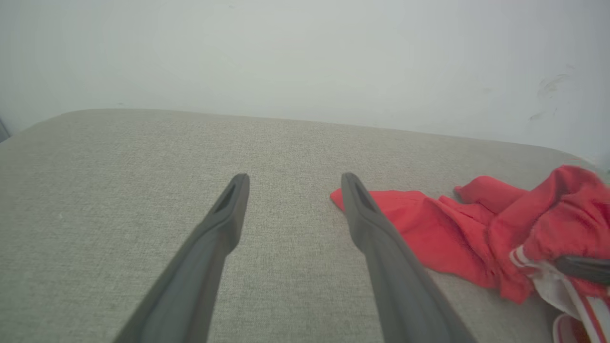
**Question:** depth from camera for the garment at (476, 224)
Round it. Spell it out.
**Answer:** Nineteen centimetres.

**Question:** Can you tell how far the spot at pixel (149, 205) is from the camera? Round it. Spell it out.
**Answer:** Twenty-one centimetres.

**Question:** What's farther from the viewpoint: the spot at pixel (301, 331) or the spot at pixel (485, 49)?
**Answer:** The spot at pixel (485, 49).

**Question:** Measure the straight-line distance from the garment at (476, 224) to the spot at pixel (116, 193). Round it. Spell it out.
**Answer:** Thirty-two centimetres.

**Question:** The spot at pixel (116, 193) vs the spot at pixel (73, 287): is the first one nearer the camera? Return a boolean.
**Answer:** False

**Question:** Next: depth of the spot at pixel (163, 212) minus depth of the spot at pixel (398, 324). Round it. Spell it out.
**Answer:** Fifteen centimetres.

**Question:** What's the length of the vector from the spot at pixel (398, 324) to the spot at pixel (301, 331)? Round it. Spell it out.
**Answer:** Twelve centimetres.

